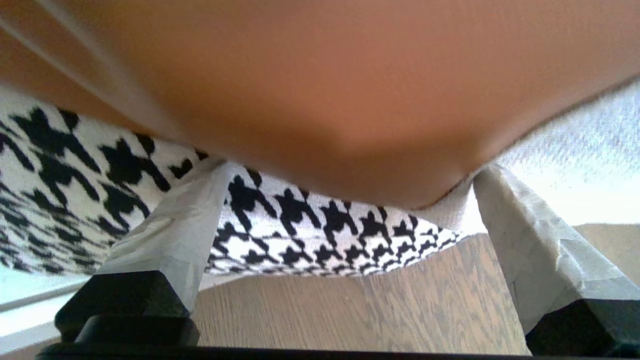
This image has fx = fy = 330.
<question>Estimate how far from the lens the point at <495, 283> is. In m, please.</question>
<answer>About 0.499 m</answer>
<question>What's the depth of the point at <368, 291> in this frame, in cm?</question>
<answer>About 40.7 cm</answer>
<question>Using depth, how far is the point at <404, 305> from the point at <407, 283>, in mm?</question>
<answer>About 29 mm</answer>
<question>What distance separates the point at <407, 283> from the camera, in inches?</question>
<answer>About 17.1 in</answer>
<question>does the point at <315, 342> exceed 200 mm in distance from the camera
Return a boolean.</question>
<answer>True</answer>
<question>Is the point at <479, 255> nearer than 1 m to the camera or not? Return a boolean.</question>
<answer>True</answer>
